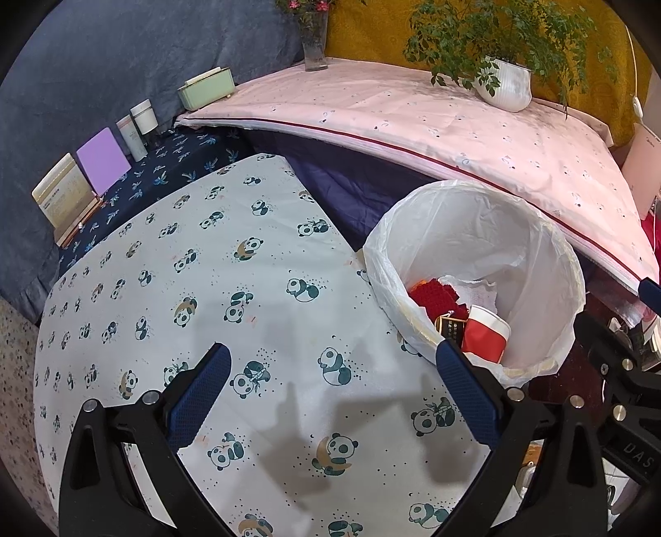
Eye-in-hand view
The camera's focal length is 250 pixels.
Input: what is distance of the panda-print table at pixel (206, 289) to the camera
(a) 5.8 in (b) 10.1 in
Output: b
Input: how far is it the panda-print table at pixel (206, 289) to the surface at (507, 143)
(a) 20.2 in (b) 10.6 in
Output: a
Input: Guess how far the surface at (306, 413) is from the lens.
(a) 2.3 in (b) 1.4 in (c) 6.8 in (d) 4.0 in
Output: c
Input: Is the surface at (533, 178) more in the foreground than the surface at (507, 143)?
(a) Yes (b) No
Output: a
Input: Now find how far the surface at (288, 405) is from the surface at (457, 373).
(a) 5.6 in (b) 3.3 in
Output: a
Input: Could you check which is nearer to the camera, the surface at (457, 373) or the surface at (217, 337)?
(a) the surface at (457, 373) (b) the surface at (217, 337)
Output: a
Input: Which is more close to camera, the surface at (403, 103) or the surface at (288, 405)?
(a) the surface at (288, 405) (b) the surface at (403, 103)
Output: a
Input: I'd like to know the distance between the surface at (533, 178) and the surface at (403, 103).
(a) 4.9 in (b) 12.7 in (c) 7.9 in
Output: b
